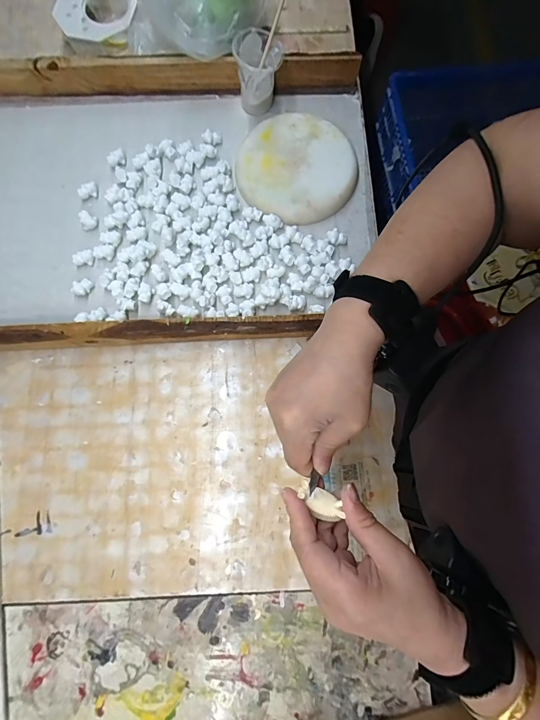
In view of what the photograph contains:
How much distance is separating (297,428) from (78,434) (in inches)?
12.47

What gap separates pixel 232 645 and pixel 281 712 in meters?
0.082

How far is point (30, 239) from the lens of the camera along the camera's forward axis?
0.466 meters

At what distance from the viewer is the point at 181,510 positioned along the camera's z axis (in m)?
0.407

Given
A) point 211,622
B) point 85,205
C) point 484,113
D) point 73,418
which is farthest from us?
point 484,113

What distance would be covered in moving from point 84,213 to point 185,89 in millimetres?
241

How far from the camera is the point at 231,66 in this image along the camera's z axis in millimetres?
477

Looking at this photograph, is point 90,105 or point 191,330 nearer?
point 191,330

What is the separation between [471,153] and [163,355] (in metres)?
0.373

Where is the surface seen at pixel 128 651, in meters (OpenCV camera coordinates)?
(-0.155, 0.321, 0.383)

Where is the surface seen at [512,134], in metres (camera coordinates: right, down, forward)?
(0.178, -0.166, 0.256)

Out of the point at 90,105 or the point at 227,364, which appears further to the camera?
the point at 90,105

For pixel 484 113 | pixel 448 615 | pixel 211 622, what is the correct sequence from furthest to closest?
pixel 484 113, pixel 211 622, pixel 448 615

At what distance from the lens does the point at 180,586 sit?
0.391m

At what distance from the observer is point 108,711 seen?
37.2cm

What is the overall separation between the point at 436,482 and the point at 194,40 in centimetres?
59.7

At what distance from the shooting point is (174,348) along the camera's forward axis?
44.7 centimetres

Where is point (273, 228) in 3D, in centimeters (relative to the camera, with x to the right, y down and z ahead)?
(0.4, -17.5, 46.2)

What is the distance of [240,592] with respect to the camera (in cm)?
39.1

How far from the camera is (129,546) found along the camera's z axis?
0.400 metres

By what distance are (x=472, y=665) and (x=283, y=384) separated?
8.55 inches

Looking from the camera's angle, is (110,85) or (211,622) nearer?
(211,622)

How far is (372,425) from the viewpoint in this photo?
0.430 m
